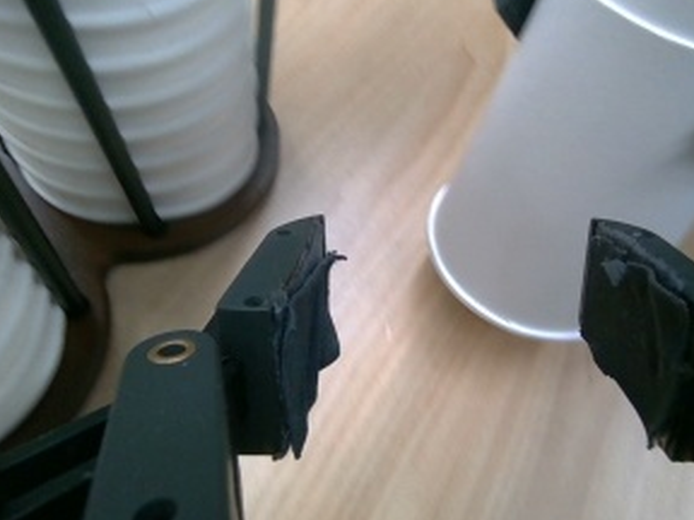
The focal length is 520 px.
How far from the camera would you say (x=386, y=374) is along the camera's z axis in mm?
193

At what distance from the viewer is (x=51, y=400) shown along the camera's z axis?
16.7cm

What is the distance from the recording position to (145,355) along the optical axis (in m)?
0.072

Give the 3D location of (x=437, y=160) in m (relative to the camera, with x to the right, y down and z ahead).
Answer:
(0.044, -0.048, 0.248)

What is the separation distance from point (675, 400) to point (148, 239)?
176 millimetres

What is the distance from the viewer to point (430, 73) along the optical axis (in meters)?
0.278

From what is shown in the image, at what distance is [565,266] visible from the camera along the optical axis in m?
0.151

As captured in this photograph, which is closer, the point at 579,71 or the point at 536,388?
the point at 579,71

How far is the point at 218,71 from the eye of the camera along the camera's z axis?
0.163 metres

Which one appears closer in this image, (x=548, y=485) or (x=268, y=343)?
(x=268, y=343)

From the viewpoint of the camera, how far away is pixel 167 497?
5.1cm

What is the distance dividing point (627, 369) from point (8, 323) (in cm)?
14.6

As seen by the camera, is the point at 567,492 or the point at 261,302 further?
the point at 567,492

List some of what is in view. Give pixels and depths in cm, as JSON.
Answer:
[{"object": "cup", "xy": [593, 167], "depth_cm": 12.7}]

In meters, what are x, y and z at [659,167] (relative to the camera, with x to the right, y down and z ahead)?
(0.077, -0.023, 0.120)

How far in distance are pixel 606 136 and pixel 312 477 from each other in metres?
0.136

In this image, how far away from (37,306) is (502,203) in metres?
0.137

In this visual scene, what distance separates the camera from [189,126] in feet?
0.556
